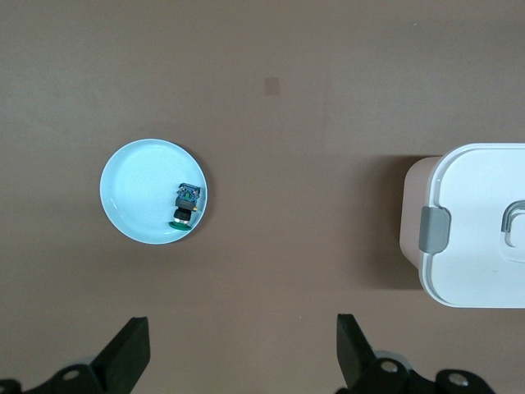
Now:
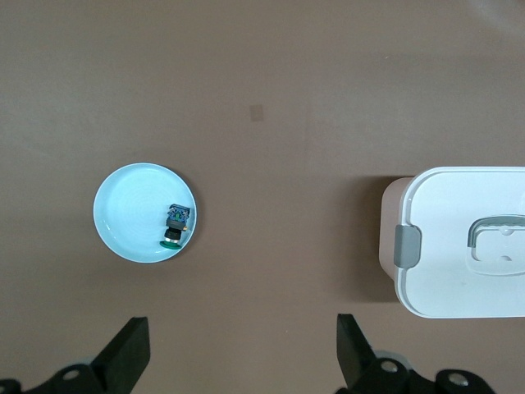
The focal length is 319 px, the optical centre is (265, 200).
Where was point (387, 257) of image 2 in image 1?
[410, 242]
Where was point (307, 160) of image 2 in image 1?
[325, 137]
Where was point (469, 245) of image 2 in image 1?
[503, 229]
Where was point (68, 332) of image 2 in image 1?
[77, 313]
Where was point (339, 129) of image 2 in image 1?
[360, 104]
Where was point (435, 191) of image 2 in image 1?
[468, 170]
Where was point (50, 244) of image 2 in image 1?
[57, 223]
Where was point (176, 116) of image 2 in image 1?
[186, 90]
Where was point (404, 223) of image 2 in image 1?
[431, 205]
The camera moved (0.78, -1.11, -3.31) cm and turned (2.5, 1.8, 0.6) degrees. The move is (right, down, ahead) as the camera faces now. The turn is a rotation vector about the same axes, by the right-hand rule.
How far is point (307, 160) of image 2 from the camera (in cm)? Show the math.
In image 1: (325, 137)
Lens distortion: small
With the camera's turn undone = (325, 137) rotated by (-2.5, -1.8, -0.6) degrees = (314, 151)
Shift in y = 151 - 160 = -9 px, too small to triangulate
Depth ≈ 60.5 cm
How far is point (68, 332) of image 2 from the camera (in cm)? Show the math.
In image 1: (77, 313)
Lens distortion: small
With the camera's turn undone = (77, 313) rotated by (-2.5, -1.8, -0.6) degrees = (61, 333)
Shift in x = 61 - 68 = -7 px, too small to triangulate
Depth ≈ 61.5 cm
